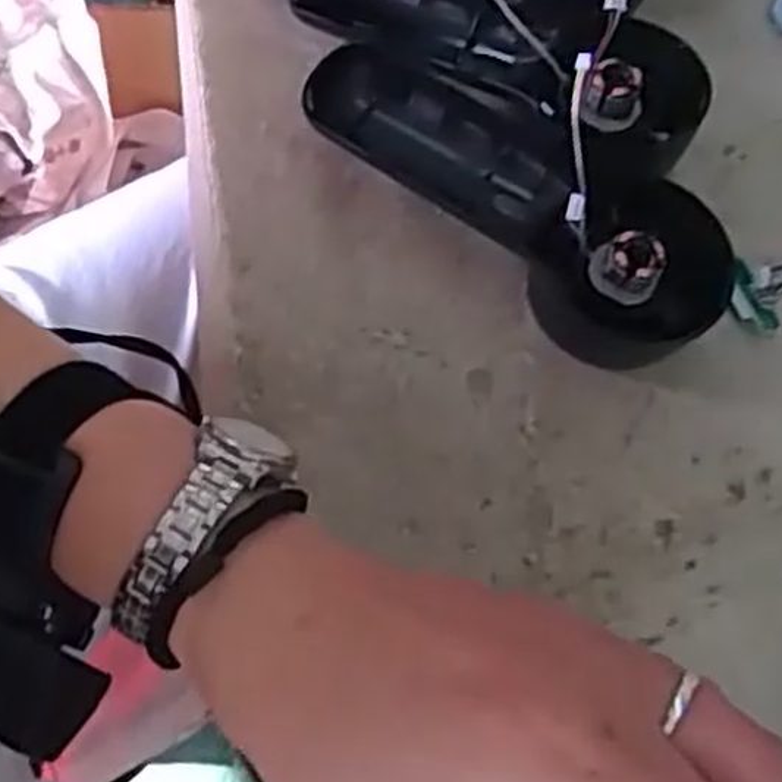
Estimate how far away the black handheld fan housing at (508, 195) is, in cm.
37.5
